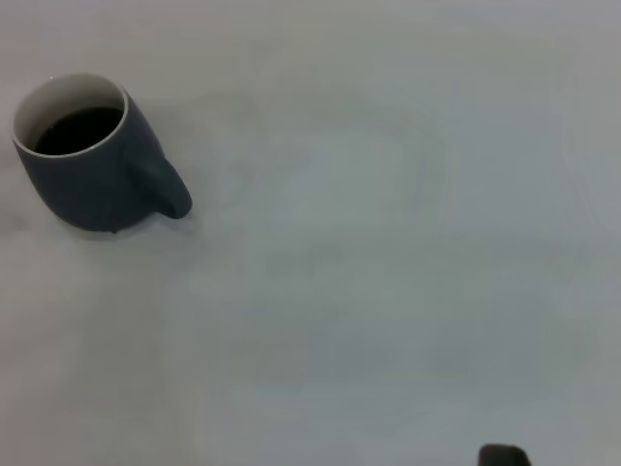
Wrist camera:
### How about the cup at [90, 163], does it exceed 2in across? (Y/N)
Y

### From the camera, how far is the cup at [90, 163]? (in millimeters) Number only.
498

